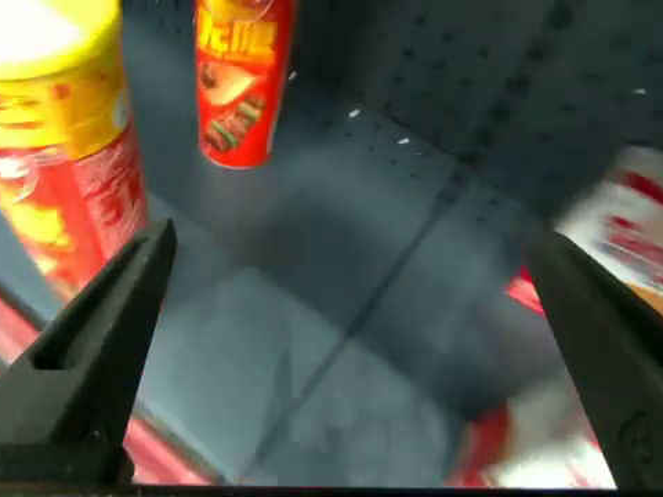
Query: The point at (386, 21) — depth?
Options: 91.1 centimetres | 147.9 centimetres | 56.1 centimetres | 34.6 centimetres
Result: 34.6 centimetres
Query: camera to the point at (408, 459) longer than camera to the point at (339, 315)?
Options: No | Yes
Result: No
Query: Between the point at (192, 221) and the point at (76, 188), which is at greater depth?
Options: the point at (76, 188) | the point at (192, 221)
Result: the point at (192, 221)
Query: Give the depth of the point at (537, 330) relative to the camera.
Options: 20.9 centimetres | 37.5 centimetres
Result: 37.5 centimetres
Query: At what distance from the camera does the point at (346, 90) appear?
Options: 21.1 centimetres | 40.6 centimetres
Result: 40.6 centimetres
